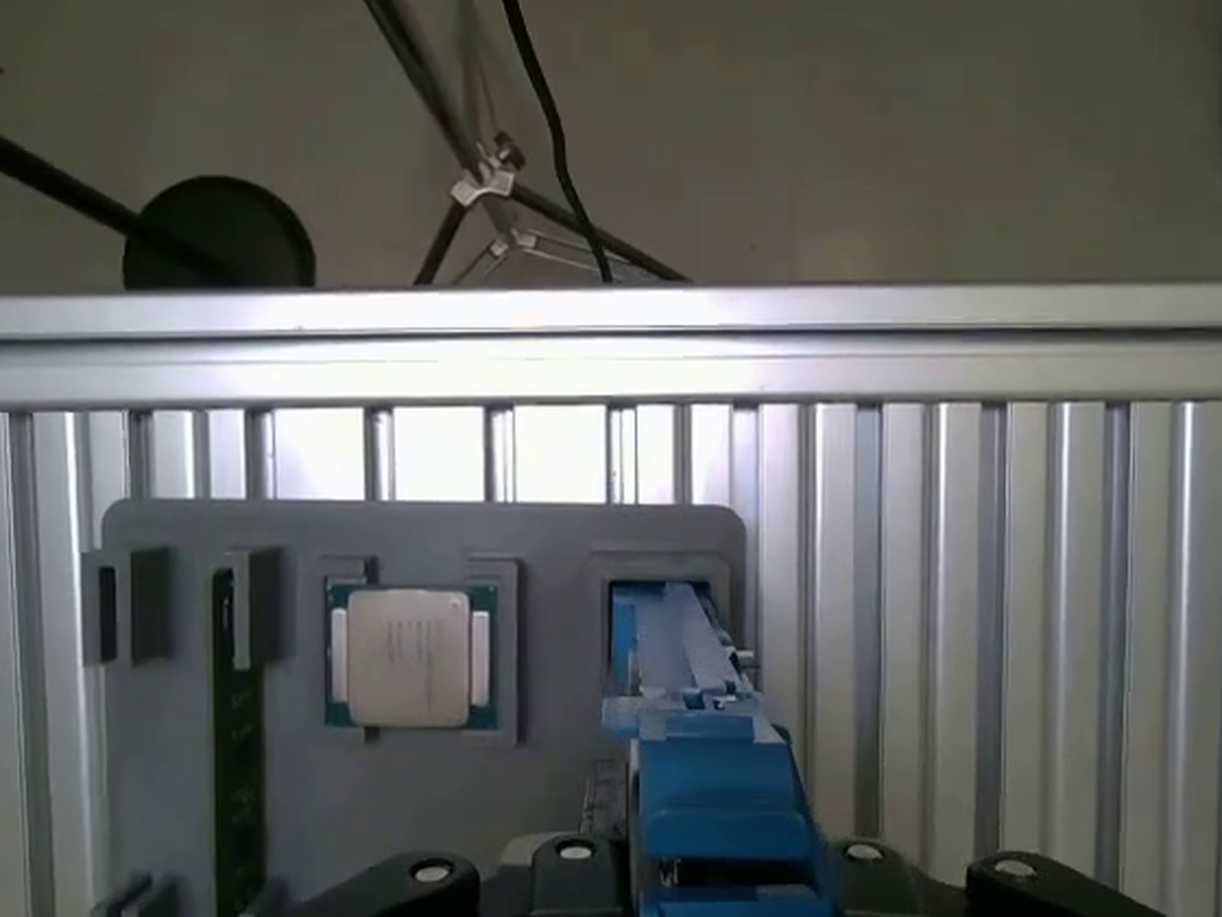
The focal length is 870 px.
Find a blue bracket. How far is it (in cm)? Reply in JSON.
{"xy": [736, 911], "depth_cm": 9.9}
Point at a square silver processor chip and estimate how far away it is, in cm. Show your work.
Location: (406, 636)
Opposite edges: (408, 590), (408, 725)
Size in the image = 725 - 590 = 135 px
Actual size ≈ 4.1 cm
Distance = focal length × actual size / size in the image = 870 × 4.1 / 135 = 26.4 cm
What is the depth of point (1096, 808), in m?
0.284
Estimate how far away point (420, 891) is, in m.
0.102
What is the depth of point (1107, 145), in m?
1.076
